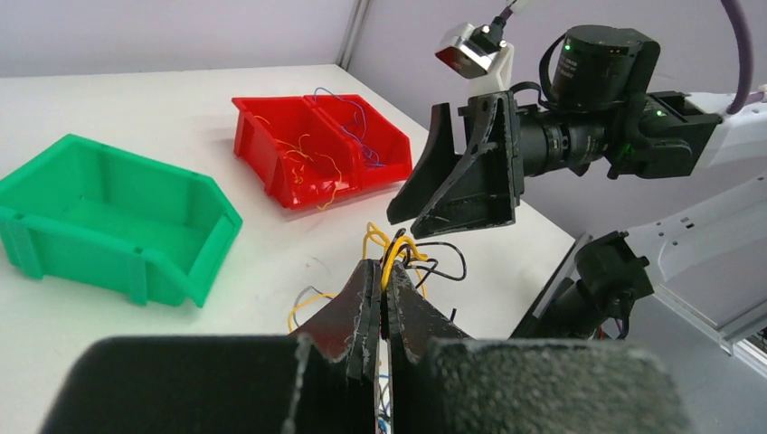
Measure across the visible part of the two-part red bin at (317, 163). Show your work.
Real size: about 27.2 cm
Edge pixels: (236, 154), (410, 149)
Size in the image = sqrt((410 - 236)^2 + (154 - 149)^2) = 174 px
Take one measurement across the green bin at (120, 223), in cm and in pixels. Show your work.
Real size: about 13.1 cm
Edge pixels: (95, 284), (136, 155)
Size in the image = sqrt((136 - 95)^2 + (284 - 155)^2) = 135 px
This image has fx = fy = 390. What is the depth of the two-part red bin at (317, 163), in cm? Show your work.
Distance = focal length * real size / size in the image = 390 * 27.2 / 174 = 61.0 cm
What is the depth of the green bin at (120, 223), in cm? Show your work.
Distance = focal length * real size / size in the image = 390 * 13.1 / 135 = 37.8 cm
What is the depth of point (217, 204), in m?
0.422
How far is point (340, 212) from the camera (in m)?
0.574
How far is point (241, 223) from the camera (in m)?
0.446
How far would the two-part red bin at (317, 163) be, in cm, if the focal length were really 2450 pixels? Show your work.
Distance = focal length * real size / size in the image = 2450 * 27.2 / 174 = 383.0 cm
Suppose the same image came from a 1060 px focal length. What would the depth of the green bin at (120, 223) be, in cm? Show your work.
Distance = focal length * real size / size in the image = 1060 * 13.1 / 135 = 102.9 cm
